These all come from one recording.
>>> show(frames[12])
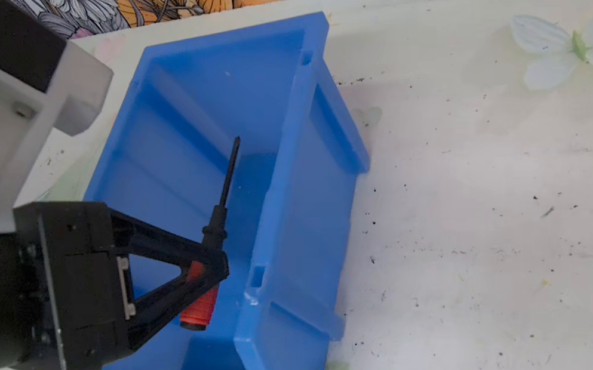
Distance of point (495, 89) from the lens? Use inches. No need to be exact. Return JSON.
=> {"value_in": 13}
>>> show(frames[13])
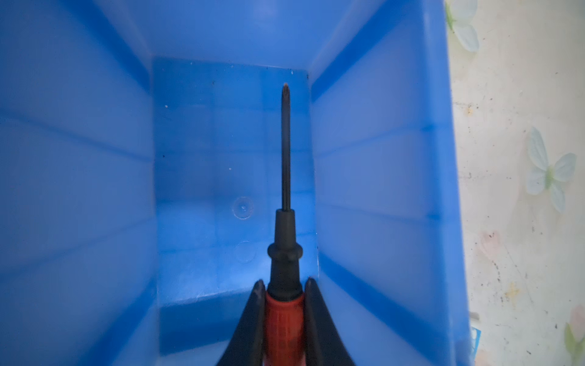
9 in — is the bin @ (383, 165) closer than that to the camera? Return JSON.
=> {"value": true}
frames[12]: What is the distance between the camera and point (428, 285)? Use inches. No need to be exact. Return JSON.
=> {"value_in": 11}
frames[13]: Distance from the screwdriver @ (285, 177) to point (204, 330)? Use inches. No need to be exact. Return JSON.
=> {"value_in": 5}
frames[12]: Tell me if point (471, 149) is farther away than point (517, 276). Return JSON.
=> {"value": true}
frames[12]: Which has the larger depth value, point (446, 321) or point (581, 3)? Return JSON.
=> {"value": "point (581, 3)"}
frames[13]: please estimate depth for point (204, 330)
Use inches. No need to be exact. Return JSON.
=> {"value_in": 6}
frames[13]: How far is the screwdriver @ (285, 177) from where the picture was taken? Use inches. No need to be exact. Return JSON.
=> {"value_in": 4}
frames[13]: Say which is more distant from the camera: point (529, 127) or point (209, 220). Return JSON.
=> {"value": "point (529, 127)"}
